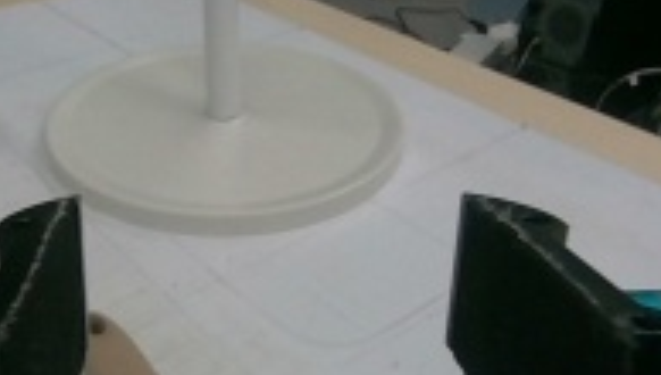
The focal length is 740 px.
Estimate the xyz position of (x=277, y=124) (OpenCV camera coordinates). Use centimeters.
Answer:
(-3.1, -3.6, 42.7)

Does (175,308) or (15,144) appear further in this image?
(15,144)

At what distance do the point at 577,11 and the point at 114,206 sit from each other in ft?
4.80

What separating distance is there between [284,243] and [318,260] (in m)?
0.02

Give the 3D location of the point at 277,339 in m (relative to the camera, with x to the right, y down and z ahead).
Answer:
(-0.022, 0.062, 0.303)

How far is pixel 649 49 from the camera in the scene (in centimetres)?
176.8

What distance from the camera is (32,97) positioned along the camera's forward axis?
0.47 m

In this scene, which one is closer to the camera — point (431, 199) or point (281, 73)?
point (431, 199)

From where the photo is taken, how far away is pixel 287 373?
28.9 centimetres

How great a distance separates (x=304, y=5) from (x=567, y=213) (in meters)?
0.33

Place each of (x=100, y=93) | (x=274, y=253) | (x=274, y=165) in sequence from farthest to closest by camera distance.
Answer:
(x=100, y=93)
(x=274, y=165)
(x=274, y=253)

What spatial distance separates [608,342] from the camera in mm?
75

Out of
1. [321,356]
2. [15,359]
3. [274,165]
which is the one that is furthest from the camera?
[274,165]

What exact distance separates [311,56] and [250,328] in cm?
25.0

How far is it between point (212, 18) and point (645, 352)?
1.174ft

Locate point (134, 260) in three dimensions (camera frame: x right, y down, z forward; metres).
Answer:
(-0.091, 0.034, 0.336)

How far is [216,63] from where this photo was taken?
1.355ft

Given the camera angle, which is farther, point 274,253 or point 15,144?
point 15,144

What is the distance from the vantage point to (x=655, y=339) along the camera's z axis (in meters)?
0.07

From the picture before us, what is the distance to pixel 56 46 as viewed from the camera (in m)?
0.54

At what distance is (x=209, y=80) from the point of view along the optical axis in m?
0.42

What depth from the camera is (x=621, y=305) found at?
0.08 metres

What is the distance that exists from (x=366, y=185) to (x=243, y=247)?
0.07m
